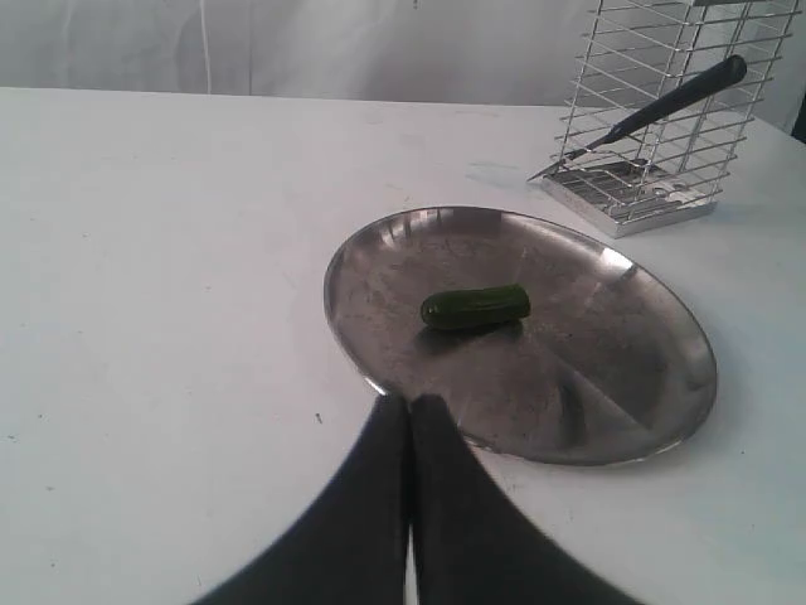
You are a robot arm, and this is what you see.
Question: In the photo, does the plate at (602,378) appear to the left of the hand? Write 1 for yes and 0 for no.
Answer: 0

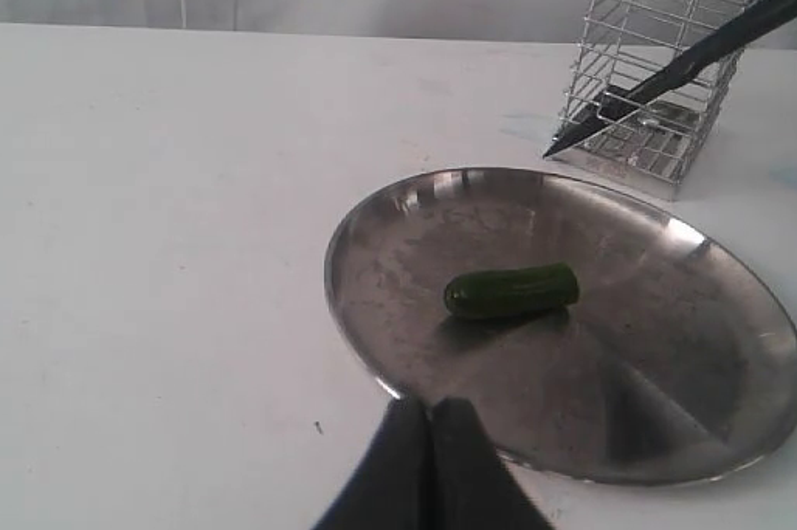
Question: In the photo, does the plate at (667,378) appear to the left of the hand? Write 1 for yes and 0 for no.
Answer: 0

